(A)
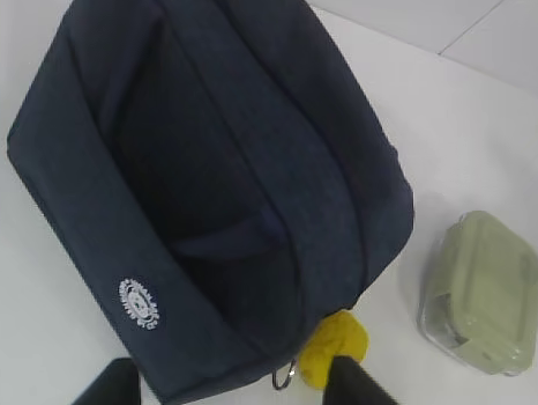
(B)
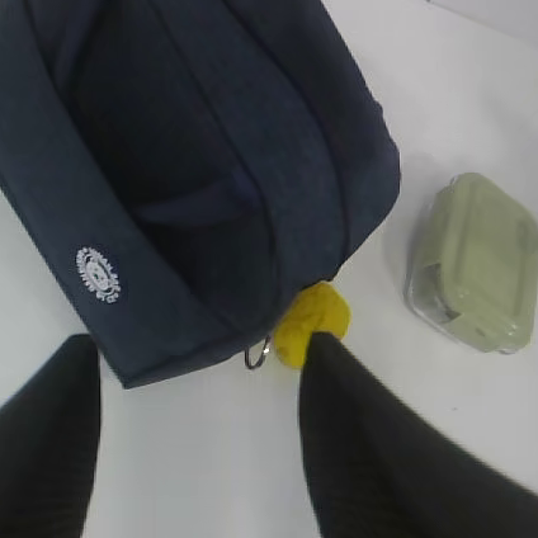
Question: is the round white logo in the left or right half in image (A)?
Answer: left

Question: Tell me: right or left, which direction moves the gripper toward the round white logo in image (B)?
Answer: left

